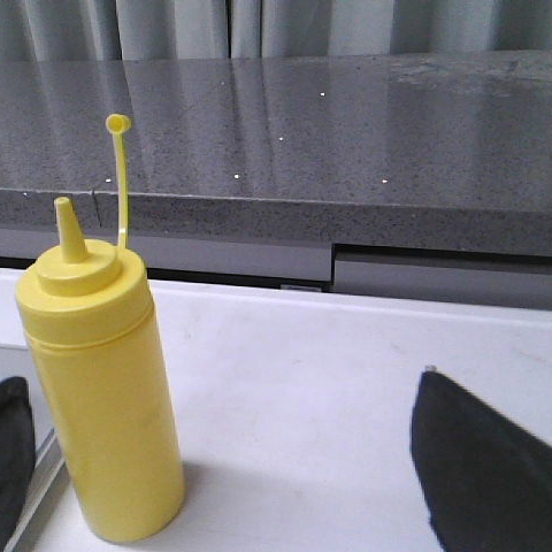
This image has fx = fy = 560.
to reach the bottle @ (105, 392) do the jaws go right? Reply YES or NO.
NO
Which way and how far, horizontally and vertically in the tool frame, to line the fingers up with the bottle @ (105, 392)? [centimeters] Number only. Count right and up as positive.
-5.9, -8.0
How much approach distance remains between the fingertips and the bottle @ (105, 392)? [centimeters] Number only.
13.1
